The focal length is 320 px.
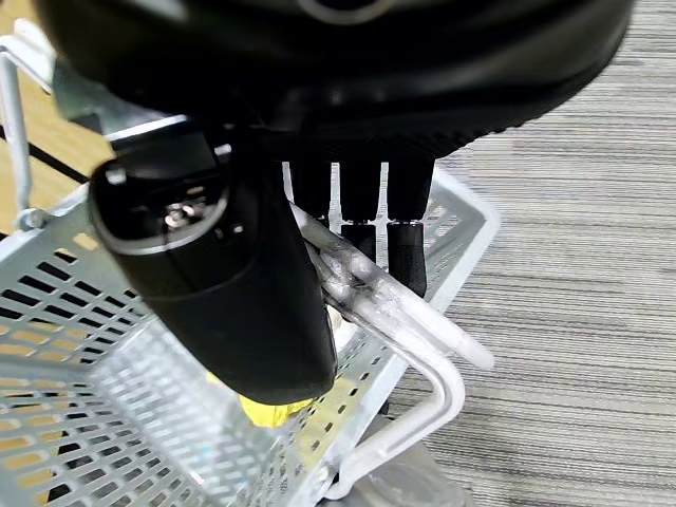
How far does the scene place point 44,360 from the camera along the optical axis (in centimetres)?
28.1

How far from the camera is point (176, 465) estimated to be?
33.8 cm

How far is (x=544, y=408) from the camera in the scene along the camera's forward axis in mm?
493

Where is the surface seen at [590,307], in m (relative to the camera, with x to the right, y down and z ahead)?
(0.419, 0.074, 0.528)

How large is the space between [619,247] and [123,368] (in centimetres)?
75.6

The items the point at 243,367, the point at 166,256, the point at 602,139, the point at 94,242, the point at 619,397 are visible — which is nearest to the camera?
the point at 166,256

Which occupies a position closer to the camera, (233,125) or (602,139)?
(233,125)

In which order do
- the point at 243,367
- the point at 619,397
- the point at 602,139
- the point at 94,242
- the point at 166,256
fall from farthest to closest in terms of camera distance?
1. the point at 602,139
2. the point at 619,397
3. the point at 94,242
4. the point at 243,367
5. the point at 166,256

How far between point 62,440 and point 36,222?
0.181 m

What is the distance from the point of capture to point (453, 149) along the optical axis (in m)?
0.078

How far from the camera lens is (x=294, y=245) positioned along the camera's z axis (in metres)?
0.069

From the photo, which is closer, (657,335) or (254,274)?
(254,274)

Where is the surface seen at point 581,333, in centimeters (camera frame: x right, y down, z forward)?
(39.6, 11.4, 51.8)

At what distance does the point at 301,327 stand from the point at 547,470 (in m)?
0.583

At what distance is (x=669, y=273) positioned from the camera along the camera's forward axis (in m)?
0.531

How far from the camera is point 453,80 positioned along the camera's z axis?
0.049 metres

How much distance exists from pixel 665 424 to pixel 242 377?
68.3 centimetres

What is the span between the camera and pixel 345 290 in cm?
9.6

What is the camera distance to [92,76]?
0.046m

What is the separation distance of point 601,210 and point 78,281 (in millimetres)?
763

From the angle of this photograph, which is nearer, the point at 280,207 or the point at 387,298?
the point at 280,207

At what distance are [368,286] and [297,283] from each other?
0.098 ft

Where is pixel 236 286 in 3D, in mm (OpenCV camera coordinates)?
(-19, 4, 60)
